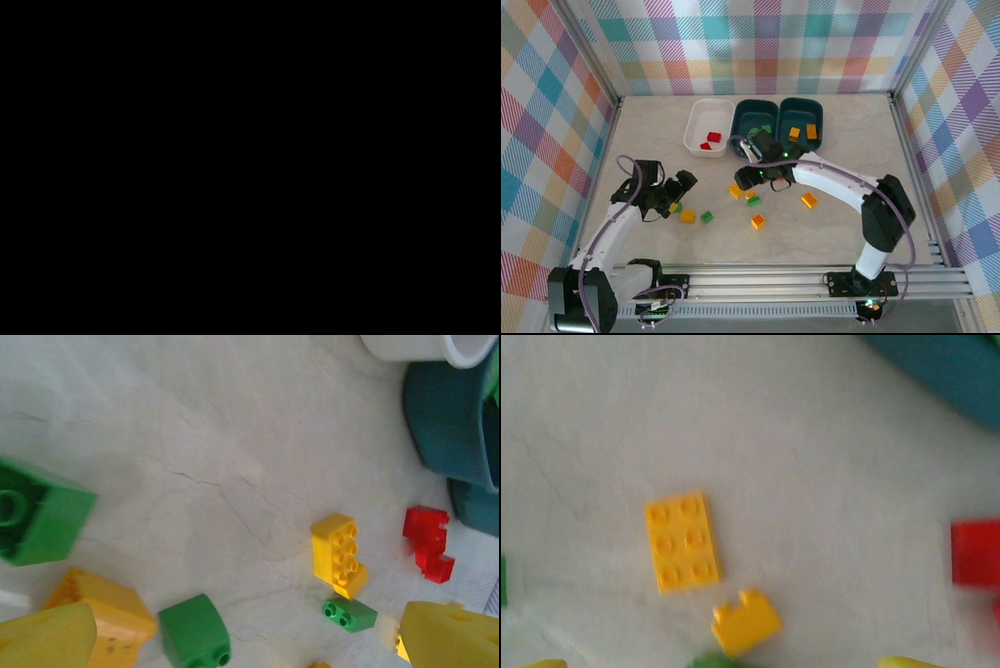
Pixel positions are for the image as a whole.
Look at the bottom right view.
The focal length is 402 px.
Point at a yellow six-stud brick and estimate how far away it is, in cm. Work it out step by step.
Pixel: (684, 543)
Edge pixels: (671, 499), (692, 589)
Span in pixels = sqrt((692 - 671)^2 + (589 - 499)^2) = 92 px
Real span: about 4.7 cm
Depth = focal length * real span / span in pixels = 402 * 4.7 / 92 = 20.5 cm
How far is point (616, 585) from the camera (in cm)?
22.8
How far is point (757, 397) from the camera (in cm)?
22.1
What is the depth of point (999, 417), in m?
0.17
